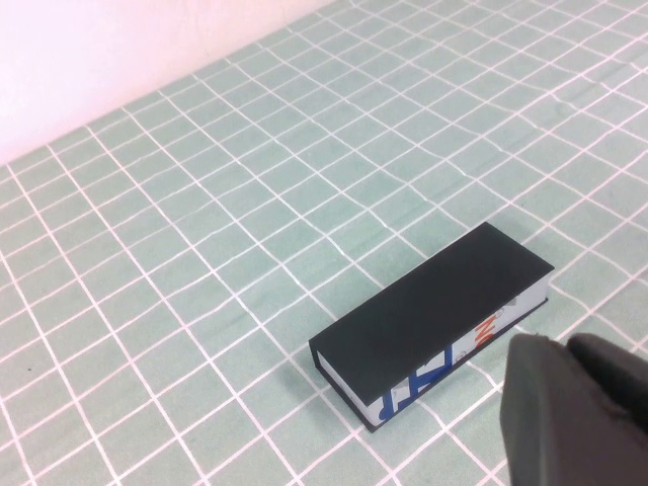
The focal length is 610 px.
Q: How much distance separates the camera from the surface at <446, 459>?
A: 39.7cm
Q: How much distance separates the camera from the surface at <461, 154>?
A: 59.2cm
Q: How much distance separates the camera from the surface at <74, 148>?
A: 70.6cm
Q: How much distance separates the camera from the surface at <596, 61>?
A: 65.3cm
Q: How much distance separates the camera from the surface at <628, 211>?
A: 50.8cm
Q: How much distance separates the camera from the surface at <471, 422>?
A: 41.0cm
